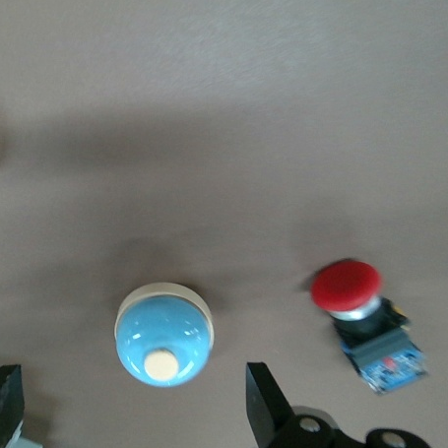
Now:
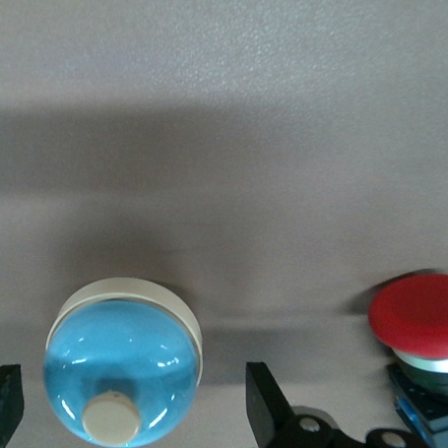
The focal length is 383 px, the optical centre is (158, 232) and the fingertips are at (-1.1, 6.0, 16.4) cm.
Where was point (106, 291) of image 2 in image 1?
[149, 292]
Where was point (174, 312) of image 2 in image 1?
[192, 301]
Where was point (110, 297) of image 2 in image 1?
[153, 295]
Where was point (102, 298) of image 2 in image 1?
[147, 297]
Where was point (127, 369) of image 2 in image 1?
[167, 337]
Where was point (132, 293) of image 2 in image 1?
[166, 292]
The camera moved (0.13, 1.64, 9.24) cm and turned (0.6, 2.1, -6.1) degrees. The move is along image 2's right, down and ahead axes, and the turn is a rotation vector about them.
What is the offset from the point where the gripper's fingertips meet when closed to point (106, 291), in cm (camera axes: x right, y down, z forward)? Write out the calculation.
Same point in image 1: (149, 292)
Lens distortion: small
With the camera's turn undone = (149, 292) rotated by (-0.6, -2.1, 6.1) degrees = (128, 294)
Shift in x = 128 - 106 = 22 px
Pixels from centre = 128 - 158 = -30 px
Depth = (focal length · move right - pixels from centre · move ahead) / shift = (383 · 0.13 - (-30) · 9.24) / 22 = (49.79 - (-277.2)) / 22 = 326.99 / 22 = 14.9 cm
Right of the camera = (x - centre x) · depth / focal length = (106 - 158) · 14.9 / 383 = -2.0 cm
Down from the camera = (y - centre y) · depth / focal length = (291 - 232) · 14.9 / 383 = 2.3 cm
From the fingertips = (right, down, depth) - fingertips = (-2.0, 2.3, 14.9) - (-1.1, 6.0, 16.4) = (-0.9, -3.7, -1.5) cm
Is that point where the fingertips would close? no
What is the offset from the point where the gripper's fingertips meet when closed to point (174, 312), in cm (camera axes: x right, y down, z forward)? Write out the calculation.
Same point in image 1: (192, 301)
Lens distortion: small
With the camera's turn undone = (192, 301) rotated by (-0.6, -2.1, 6.1) degrees = (170, 307)
Shift in y = 307 - 312 = -5 px, too small to triangulate
Estimated depth ≈ 14.5 cm
Right of the camera = (x - centre x) · depth / focal length = (174 - 158) · 14.5 / 383 = 0.6 cm
Down from the camera = (y - centre y) · depth / focal length = (312 - 232) · 14.5 / 383 = 3.0 cm
From the fingertips = (right, down, depth) - fingertips = (0.6, 3.0, 14.5) - (-1.1, 6.0, 16.4) = (1.7, -3.0, -1.9) cm
Is that point where the fingertips would close? no
